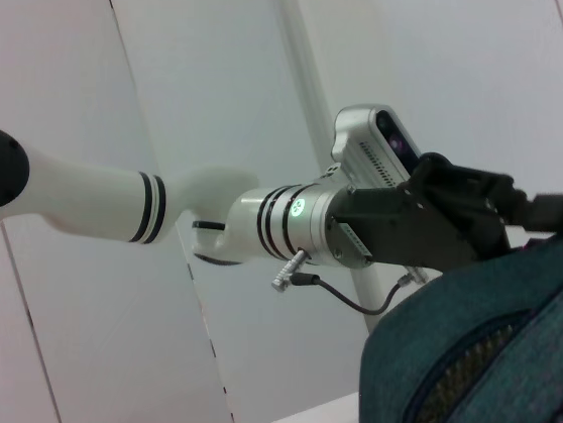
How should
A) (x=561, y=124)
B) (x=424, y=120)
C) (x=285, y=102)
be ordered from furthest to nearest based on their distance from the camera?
(x=285, y=102)
(x=424, y=120)
(x=561, y=124)

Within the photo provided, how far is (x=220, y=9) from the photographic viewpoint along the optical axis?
129.7cm

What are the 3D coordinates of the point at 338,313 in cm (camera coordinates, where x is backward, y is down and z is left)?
(-129.6, 21.7, -12.1)

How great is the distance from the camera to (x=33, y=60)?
133.0cm

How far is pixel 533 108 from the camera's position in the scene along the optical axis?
68.8 centimetres

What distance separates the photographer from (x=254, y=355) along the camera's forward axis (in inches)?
52.36

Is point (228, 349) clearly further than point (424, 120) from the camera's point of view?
Yes

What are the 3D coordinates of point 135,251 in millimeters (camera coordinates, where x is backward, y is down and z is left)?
(-1349, 89, 322)

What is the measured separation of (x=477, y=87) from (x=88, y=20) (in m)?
0.91

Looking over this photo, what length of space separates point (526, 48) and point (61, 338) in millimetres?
1086

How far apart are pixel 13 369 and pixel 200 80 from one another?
0.73 metres

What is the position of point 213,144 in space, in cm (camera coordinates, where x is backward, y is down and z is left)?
(-131.4, -14.4, 14.7)

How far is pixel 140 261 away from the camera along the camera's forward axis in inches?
53.10

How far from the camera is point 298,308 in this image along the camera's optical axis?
1.31m

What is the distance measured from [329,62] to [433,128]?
1.095 feet

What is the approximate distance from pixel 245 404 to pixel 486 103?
0.87m

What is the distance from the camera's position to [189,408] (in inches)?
52.71

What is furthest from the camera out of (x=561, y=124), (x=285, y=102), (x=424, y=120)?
(x=285, y=102)

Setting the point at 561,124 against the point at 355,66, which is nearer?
the point at 561,124

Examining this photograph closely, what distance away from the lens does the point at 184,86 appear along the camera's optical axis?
131.6 centimetres

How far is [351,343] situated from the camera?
1.30 metres

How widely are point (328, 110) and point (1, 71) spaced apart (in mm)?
710

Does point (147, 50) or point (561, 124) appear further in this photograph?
point (147, 50)
